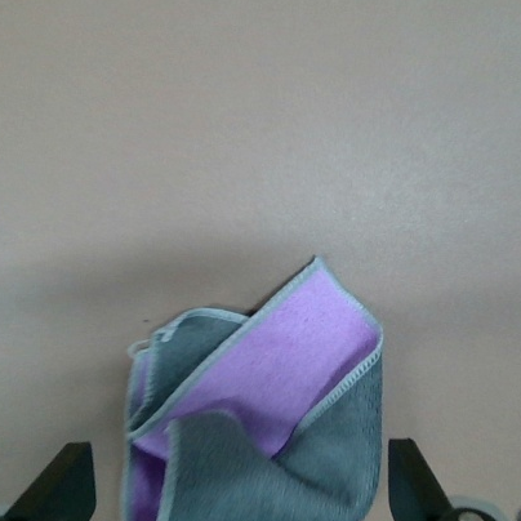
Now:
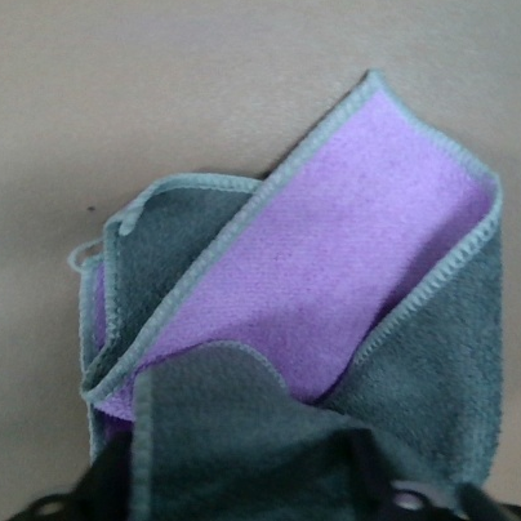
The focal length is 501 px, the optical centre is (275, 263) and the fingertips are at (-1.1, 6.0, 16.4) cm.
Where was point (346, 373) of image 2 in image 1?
[289, 439]
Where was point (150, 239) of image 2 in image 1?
[178, 343]
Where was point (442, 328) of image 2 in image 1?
[347, 414]
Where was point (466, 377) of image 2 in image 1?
[359, 444]
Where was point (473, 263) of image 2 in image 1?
[365, 377]
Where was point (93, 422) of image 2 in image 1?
[129, 451]
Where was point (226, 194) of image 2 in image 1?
[226, 322]
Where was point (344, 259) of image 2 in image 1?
[291, 369]
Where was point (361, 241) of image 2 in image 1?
[302, 359]
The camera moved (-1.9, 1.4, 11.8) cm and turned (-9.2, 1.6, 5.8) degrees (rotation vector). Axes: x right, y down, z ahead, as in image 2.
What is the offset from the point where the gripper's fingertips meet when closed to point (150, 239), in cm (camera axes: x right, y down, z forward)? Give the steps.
Match in image 1: (178, 343)
Lens distortion: small, but there's too little parallax to triangulate reliably
Depth ≈ 15.7 cm
Right of the camera = (x - centre x) × depth / focal length = (150 - 275) × 15.7 / 501 = -3.9 cm
Down from the camera = (y - centre y) × depth / focal length = (239 - 263) × 15.7 / 501 = -0.8 cm
Offset = (right, down, depth) - fingertips = (-3.9, -0.8, 15.7) - (-1.1, 6.0, 16.4) = (-2.8, -6.8, -0.7) cm
If I closed now, would that point be between the fingertips? no
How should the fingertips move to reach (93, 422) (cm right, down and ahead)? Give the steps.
Match in image 1: (129, 451)
Lens distortion: small
With the camera's turn undone = (129, 451) rotated by (9.2, -1.6, -5.8) degrees = (136, 379)
Parallax in x = 136 - 93 = 43 px
Pixels from centre = 136 - 275 = -139 px
Depth = (focal length × move right - pixels from centre × move ahead) / parallax = (501 × (-1.9) - (-139) × 11.8) / 43 = (-951.9 - (-1640.2)) / 43 = 688.3 / 43 = 16.0 cm
Right of the camera = (x - centre x) × depth / focal length = (93 - 275) × 16.0 / 501 = -5.8 cm
Down from the camera = (y - centre y) × depth / focal length = (422 - 263) × 16.0 / 501 = 5.1 cm
Offset = (right, down, depth) - fingertips = (-5.8, 5.1, 16.0) - (-1.1, 6.0, 16.4) = (-4.7, -0.9, -0.4) cm
If I closed now, would that point be between the fingertips? maybe
